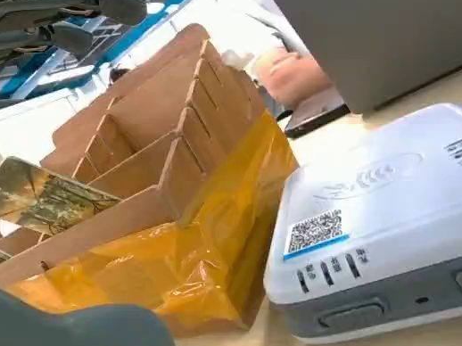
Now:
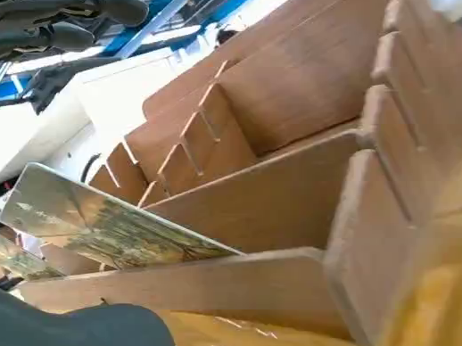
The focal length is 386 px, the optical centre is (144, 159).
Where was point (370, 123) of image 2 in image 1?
[181, 125]
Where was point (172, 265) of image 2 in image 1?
[87, 219]
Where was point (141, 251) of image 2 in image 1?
[68, 212]
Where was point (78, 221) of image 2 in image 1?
[30, 195]
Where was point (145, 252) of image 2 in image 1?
[71, 212]
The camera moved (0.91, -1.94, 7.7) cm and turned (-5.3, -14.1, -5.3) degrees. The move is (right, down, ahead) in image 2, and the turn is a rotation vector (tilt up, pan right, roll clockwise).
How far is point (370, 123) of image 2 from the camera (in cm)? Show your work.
Same point in image 1: (181, 125)
Lens distortion: small
Corrected for the turn = (181, 125) rotated by (5.3, 14.1, 5.3) degrees = (287, 94)
Disparity in x = 287 - 370 = -83 px
Pixels from centre = 287 - 144 = 143 px
Depth = (focal length × move right - pixels from centre × move ahead) / disparity = (386 × 0.91 - 143 × 7.7) / (-83) = (351.26 - 1101.1) / (-83) = -749.84 / (-83) = 9.0 cm
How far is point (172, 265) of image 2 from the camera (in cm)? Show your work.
Same point in image 1: (87, 219)
Lens distortion: small
Corrected for the turn = (87, 219) rotated by (5.3, 14.1, 5.3) degrees = (179, 181)
Disparity in y = 181 - 265 = -84 px
Pixels from centre = 181 - 159 = 22 px
Depth = (focal length × move down - pixels from centre × move ahead) / disparity = (386 × (-1.94) - 22 × 7.7) / (-84) = (-748.84 - 169.4) / (-84) = -918.24 / (-84) = 10.9 cm
